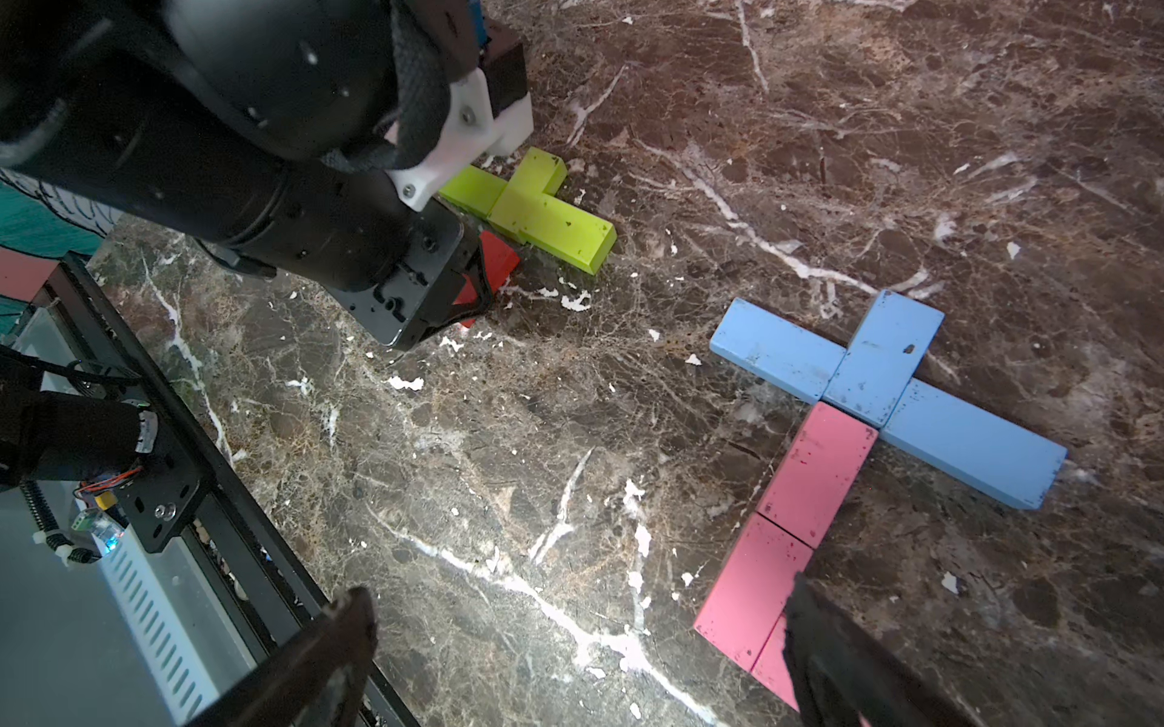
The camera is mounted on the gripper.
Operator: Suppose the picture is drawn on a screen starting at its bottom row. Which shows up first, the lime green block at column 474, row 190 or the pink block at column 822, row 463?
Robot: the pink block
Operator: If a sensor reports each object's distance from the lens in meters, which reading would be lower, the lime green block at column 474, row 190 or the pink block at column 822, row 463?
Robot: the pink block
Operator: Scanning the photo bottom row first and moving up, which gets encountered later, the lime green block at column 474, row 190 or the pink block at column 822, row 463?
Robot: the lime green block
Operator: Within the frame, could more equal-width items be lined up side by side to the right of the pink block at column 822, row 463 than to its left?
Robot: no
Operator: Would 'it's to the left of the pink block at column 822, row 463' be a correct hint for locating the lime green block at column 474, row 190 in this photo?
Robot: yes
